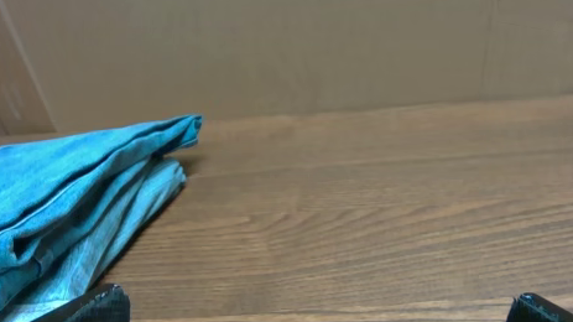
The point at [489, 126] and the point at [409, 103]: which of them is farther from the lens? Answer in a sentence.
The farther one is the point at [409, 103].
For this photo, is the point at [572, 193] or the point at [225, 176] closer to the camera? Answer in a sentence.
The point at [572, 193] is the nearer one.
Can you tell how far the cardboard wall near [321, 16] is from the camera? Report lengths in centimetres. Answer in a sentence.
The camera is 55.5 cm from the cardboard wall near [321, 16].
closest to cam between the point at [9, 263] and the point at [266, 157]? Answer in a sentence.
The point at [9, 263] is closer to the camera.
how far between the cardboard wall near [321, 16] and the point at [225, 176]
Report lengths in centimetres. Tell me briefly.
About 25.7 cm, straight-line.
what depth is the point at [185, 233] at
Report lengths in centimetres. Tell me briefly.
Looks like 40.1 cm.
